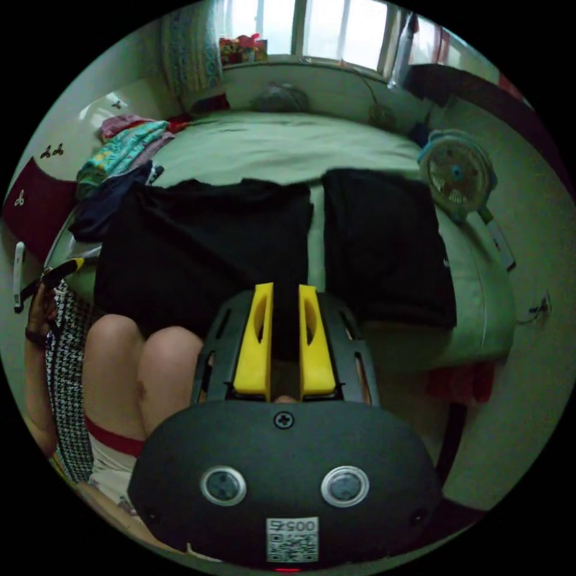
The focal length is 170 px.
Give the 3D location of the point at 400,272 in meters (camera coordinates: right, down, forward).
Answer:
(0.177, -0.025, 0.230)

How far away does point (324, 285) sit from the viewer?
11.46 inches

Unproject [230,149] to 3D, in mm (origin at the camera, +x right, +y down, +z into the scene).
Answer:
(-225, -534, 506)

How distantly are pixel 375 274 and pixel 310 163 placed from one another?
1.493 feet

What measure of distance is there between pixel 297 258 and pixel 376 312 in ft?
0.550

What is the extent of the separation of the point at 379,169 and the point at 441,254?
36.1 cm

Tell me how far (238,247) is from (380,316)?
27.7 centimetres

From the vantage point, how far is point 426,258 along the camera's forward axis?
247 mm

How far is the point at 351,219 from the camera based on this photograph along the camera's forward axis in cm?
26.7

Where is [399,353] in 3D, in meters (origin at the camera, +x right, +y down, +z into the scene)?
(0.216, 0.126, 0.270)

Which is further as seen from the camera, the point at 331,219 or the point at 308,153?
the point at 308,153

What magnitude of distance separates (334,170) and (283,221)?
0.175 m

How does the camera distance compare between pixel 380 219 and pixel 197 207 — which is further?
pixel 197 207

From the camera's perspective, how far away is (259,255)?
313mm

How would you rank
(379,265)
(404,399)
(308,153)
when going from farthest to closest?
(404,399)
(308,153)
(379,265)

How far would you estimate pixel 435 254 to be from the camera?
0.256 m

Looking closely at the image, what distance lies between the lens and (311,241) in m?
0.335

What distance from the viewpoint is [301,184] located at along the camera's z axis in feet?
1.231

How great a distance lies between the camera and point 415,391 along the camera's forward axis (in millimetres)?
637

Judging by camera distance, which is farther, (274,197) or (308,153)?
(308,153)

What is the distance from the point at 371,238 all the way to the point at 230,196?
12.59 inches

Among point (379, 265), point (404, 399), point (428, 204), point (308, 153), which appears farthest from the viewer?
point (404, 399)

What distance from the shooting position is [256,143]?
0.532 metres
